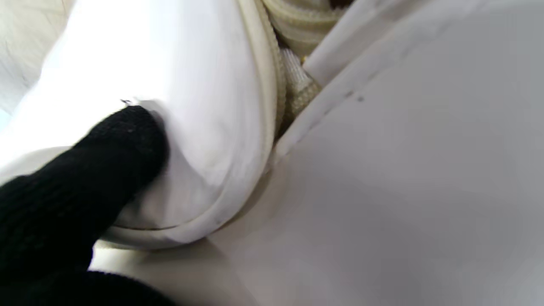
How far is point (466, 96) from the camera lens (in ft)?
0.197
